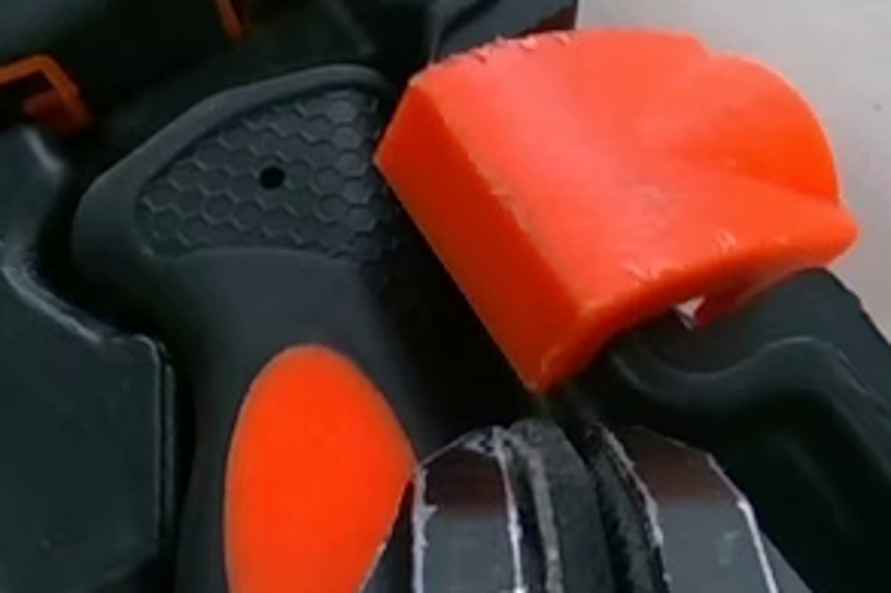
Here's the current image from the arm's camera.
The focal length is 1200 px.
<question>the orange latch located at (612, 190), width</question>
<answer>Around 39 mm</answer>
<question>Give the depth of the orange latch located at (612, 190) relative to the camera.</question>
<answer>Around 103 mm</answer>
